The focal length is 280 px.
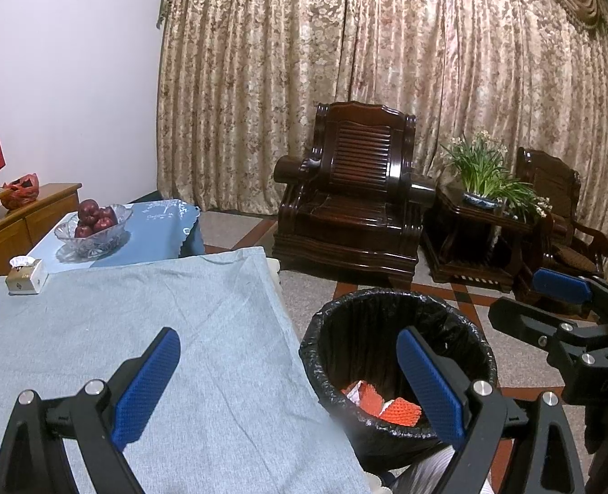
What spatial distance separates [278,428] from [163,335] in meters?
0.28

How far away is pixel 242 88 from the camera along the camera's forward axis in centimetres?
197.6

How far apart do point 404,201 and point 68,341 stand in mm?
1460

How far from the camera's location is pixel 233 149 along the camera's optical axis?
219.8cm

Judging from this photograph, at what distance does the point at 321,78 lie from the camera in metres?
1.79

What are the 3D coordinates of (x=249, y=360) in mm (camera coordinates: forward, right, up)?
(397, -82, -174)

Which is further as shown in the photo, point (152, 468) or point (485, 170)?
point (485, 170)

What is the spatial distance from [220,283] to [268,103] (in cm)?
189.2

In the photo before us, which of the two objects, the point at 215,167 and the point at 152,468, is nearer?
the point at 152,468

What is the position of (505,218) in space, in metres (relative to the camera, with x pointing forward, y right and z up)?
(1.336, 1.201, 0.176)

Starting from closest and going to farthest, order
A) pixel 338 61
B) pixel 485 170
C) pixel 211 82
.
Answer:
pixel 485 170, pixel 338 61, pixel 211 82

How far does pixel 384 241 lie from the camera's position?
138.3 centimetres

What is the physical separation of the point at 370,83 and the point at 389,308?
5.828 ft

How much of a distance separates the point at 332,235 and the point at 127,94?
6.678ft

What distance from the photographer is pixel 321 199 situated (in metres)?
1.73

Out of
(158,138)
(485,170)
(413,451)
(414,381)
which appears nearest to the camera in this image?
(414,381)

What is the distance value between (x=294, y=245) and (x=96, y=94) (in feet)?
6.11

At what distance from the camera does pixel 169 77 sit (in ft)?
6.60

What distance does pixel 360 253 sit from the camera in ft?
4.67

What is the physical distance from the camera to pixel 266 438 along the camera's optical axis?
0.28 m

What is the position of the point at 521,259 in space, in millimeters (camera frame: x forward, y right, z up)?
(1405, 1419, -67)

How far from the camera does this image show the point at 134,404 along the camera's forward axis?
0.06m

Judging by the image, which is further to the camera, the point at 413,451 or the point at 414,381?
the point at 413,451
